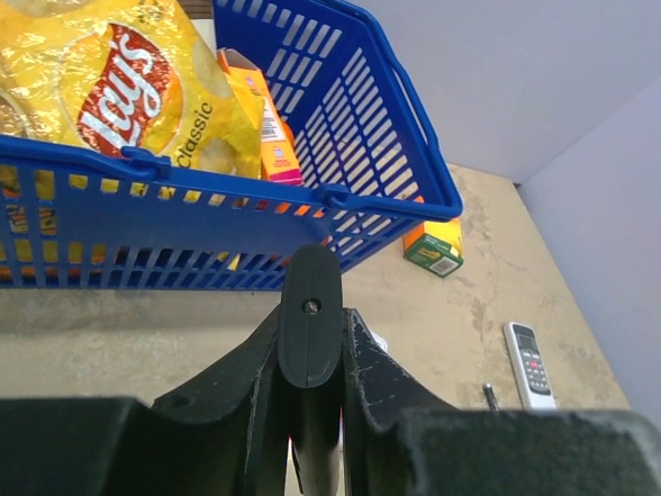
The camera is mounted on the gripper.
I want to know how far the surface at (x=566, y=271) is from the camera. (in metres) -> Approx. 0.867 metres.
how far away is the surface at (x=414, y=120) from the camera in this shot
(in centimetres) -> Approx. 42.6 centimetres.
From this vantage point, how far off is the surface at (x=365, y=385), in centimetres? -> Approx. 8.2 centimetres.
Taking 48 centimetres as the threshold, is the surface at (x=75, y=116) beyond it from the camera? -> No.
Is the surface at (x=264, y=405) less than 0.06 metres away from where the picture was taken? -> No.
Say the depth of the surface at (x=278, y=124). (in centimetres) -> Approx. 44.2 centimetres.
